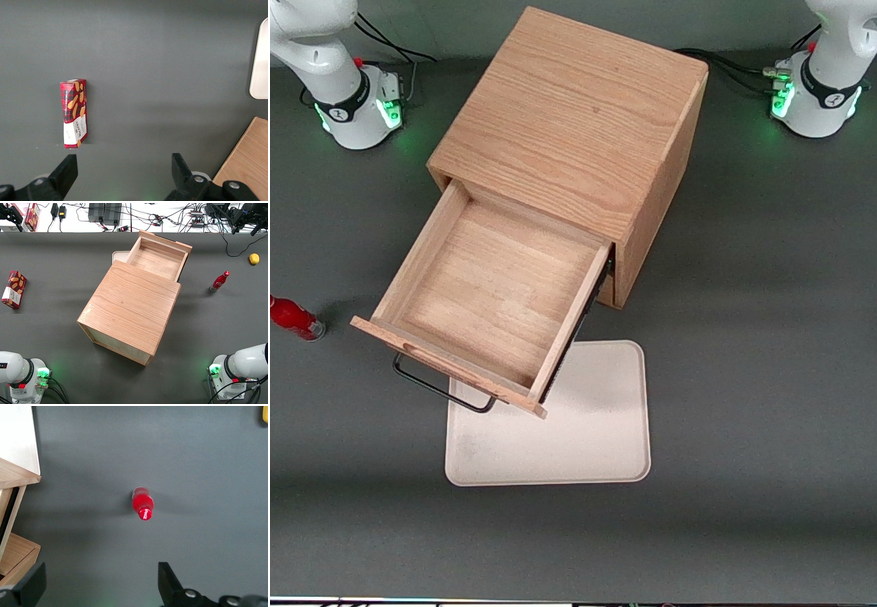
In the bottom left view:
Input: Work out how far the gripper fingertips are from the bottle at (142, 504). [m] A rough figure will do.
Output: 0.28 m.
